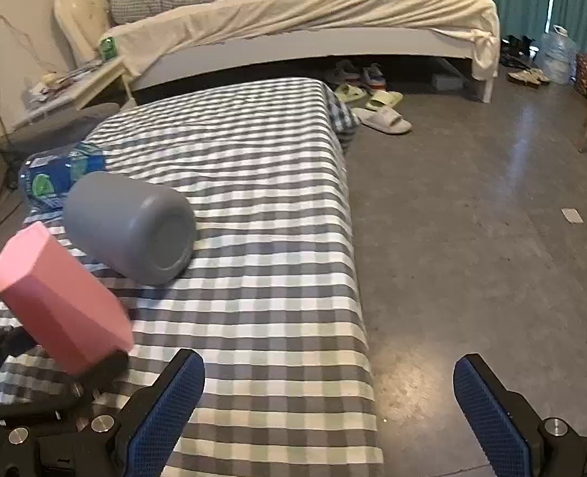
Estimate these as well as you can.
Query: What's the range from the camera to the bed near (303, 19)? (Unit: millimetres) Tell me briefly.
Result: Approximately 1290 millimeters.
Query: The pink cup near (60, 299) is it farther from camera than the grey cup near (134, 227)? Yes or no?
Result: no
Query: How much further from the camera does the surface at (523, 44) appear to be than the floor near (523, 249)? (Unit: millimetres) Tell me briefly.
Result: Close to 1484 millimeters.
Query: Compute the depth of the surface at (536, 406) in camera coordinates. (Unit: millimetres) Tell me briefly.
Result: Roughly 525 millimeters.
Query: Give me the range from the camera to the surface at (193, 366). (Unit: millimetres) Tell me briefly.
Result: I'd estimate 105 millimeters.
